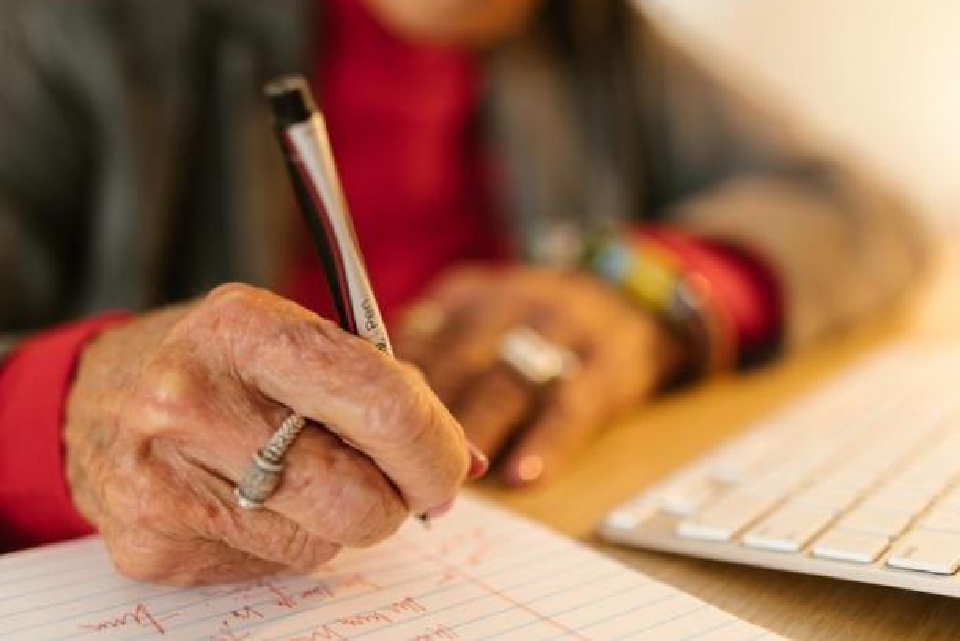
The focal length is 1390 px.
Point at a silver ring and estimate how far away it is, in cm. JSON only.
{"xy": [268, 465], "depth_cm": 33.5}
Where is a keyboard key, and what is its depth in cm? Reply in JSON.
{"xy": [724, 517], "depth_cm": 40.3}
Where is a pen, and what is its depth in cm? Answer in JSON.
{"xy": [326, 210], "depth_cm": 34.6}
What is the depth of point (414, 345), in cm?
52.9
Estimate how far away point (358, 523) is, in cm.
34.2
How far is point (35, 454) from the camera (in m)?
0.400
